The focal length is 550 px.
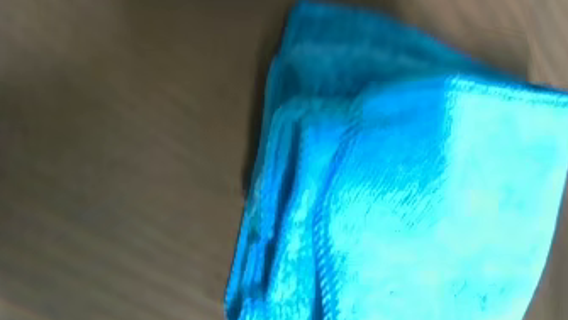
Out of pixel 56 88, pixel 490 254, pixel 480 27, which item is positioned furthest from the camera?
pixel 480 27

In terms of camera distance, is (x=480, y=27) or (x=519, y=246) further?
(x=480, y=27)

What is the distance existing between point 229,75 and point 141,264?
0.233 ft

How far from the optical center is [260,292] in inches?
7.59

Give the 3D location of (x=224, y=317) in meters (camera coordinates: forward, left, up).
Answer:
(0.209, 0.022, -0.060)

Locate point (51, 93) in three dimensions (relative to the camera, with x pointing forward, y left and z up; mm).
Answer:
(163, 67, 19)

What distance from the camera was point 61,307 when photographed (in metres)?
0.175

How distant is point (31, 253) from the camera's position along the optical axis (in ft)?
0.550

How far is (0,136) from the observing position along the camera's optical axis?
0.517 ft

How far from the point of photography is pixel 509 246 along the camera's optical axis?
233 millimetres

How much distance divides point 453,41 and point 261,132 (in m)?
0.111

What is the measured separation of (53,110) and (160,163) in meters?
0.037

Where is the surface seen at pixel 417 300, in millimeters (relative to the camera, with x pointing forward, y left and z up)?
(210, -52, -55)

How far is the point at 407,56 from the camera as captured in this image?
8.38 inches

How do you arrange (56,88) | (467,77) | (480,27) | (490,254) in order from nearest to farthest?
1. (56,88)
2. (467,77)
3. (490,254)
4. (480,27)

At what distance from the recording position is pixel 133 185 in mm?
180

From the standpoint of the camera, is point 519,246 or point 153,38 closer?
point 153,38

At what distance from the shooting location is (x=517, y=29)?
273 millimetres

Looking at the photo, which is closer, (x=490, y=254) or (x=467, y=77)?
(x=467, y=77)

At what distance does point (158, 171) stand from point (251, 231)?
0.123ft

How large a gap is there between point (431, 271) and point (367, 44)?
9.0 cm

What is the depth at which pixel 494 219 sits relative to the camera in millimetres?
221

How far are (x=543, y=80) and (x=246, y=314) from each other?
0.682 ft
